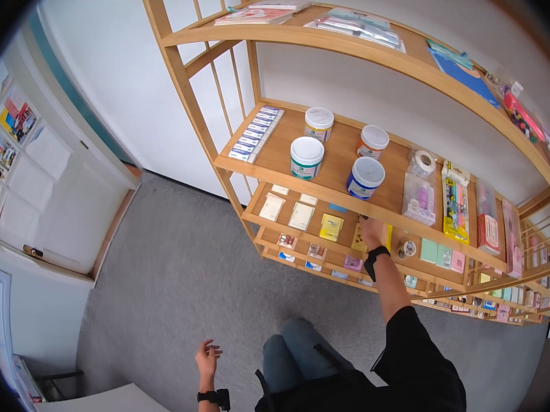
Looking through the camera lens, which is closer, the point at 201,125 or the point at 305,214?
the point at 201,125

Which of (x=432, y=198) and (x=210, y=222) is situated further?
(x=210, y=222)

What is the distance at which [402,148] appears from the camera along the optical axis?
0.415 meters

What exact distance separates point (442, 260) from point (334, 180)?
556 millimetres

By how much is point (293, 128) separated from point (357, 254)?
0.407 m

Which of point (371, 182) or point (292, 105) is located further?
point (292, 105)

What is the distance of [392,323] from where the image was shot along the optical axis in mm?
310

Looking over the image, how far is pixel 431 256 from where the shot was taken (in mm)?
557

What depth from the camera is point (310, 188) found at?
36.8 cm

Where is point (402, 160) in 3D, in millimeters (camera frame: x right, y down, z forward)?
(283, -106, 402)

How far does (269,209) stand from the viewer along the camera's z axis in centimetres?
65.9

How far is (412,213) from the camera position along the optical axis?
320mm

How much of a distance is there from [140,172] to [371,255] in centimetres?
183.3

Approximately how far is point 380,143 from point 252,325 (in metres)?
1.178

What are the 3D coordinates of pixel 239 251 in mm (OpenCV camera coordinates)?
(-224, 289, 1306)

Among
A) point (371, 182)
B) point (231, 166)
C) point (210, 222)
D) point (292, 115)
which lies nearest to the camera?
point (371, 182)

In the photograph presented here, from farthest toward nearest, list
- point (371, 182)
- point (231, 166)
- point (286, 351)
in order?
point (286, 351)
point (231, 166)
point (371, 182)

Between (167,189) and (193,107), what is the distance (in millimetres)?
1460

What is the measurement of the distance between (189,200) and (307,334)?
122.5cm

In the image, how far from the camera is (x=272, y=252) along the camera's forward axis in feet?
3.805

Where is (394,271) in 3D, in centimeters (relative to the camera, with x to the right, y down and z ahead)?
(26.0, 14.1, 39.2)

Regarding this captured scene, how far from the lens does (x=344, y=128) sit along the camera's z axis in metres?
0.434

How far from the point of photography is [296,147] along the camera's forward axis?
0.342 m
